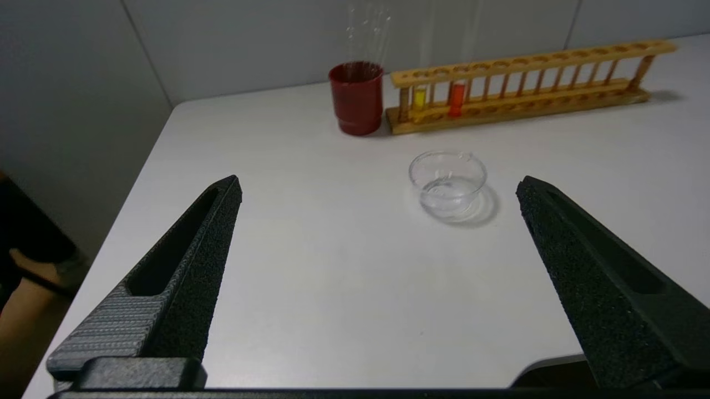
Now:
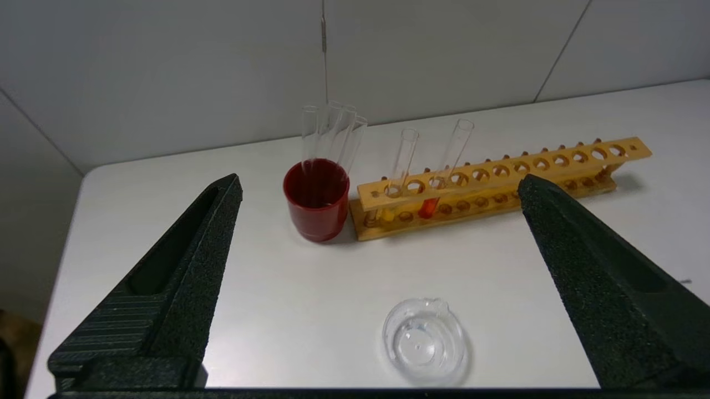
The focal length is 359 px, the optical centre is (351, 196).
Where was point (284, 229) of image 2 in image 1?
[328, 131]
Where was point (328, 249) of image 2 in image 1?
[364, 140]
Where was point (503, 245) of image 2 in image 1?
[532, 137]
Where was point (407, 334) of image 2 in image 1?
[435, 189]
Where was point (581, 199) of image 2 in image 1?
[613, 108]
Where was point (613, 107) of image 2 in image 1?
hidden
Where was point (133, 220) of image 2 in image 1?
[205, 130]
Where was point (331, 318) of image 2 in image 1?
[365, 182]
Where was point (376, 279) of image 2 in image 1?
[408, 158]
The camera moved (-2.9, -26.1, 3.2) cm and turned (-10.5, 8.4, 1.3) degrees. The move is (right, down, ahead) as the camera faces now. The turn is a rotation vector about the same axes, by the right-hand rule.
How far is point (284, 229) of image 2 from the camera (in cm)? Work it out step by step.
Match in image 1: (328, 131)
Lens distortion: small
Corrected for the turn = (328, 131) rotated by (10.5, -8.4, -1.3) degrees = (269, 59)
Shift in y = 59 - 229 = -170 px
Pixels from centre = 59 - 196 = -137 px
Depth = (focal length * move down - pixels from centre * move ahead) / shift = (359 * (-26.1) - (-137) * 3.2) / (-170) = (-9369.9 - (-438.4)) / (-170) = -8931.5 / (-170) = 52.5 cm
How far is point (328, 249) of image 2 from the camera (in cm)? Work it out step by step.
Match in image 1: (364, 140)
Lens distortion: small
Corrected for the turn = (364, 140) rotated by (10.5, -8.4, -1.3) degrees = (308, 69)
Shift in y = 69 - 249 = -180 px
Pixels from centre = 69 - 196 = -127 px
Depth = (focal length * move down - pixels from centre * move ahead) / shift = (359 * (-26.1) - (-127) * 3.2) / (-180) = (-9369.9 - (-406.4)) / (-180) = -8963.5 / (-180) = 49.8 cm
